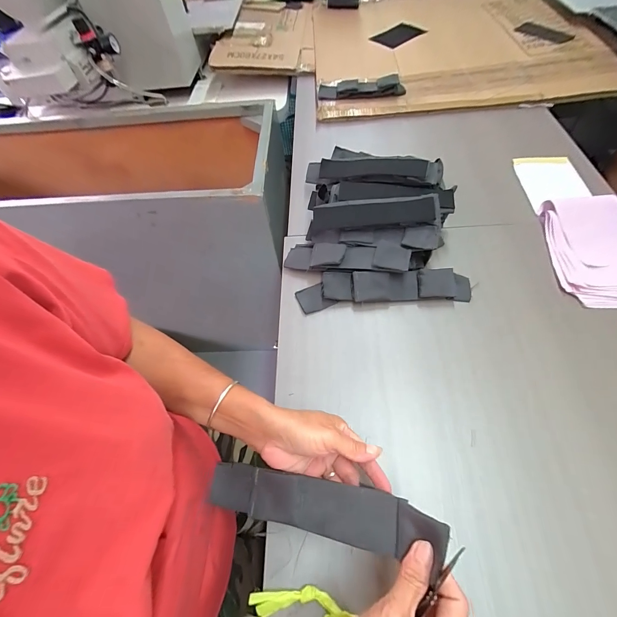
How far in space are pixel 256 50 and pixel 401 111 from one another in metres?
0.554

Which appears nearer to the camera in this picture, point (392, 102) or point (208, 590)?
point (208, 590)

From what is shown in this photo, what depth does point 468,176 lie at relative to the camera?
85.2 centimetres

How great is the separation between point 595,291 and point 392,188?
0.336 meters

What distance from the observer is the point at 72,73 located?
30.81 inches

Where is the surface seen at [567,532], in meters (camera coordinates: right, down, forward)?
(0.309, 0.267, 0.352)

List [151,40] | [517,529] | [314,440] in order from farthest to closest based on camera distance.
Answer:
1. [151,40]
2. [517,529]
3. [314,440]

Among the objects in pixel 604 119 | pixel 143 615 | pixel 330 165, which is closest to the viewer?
pixel 143 615

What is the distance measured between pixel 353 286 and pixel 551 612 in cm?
43.3

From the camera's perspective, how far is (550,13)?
90.2cm

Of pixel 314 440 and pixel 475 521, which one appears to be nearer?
pixel 314 440

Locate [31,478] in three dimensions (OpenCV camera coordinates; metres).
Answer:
(-0.146, 0.090, 0.163)

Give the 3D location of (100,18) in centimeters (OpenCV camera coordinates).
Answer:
(-56.1, -78.2, 86.3)

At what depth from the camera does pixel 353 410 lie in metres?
0.451

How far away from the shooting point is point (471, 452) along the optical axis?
0.412m

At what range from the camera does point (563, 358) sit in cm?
41.6

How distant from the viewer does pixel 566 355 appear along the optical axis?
0.416 metres

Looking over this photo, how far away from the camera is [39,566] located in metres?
0.160

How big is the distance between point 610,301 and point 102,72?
3.917 feet

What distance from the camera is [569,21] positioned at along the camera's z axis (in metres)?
0.833

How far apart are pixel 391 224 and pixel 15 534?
0.487 m

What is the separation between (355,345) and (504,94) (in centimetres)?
74.5

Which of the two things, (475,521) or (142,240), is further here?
(142,240)
